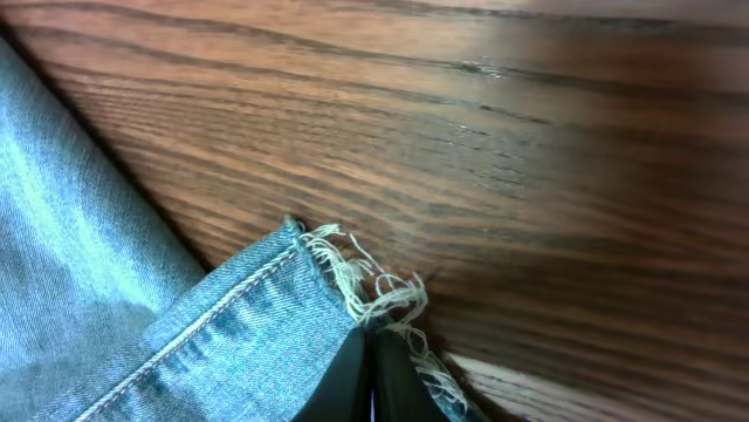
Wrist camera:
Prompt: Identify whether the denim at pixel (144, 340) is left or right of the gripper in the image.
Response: left

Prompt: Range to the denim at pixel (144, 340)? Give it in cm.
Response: about 11.9 cm

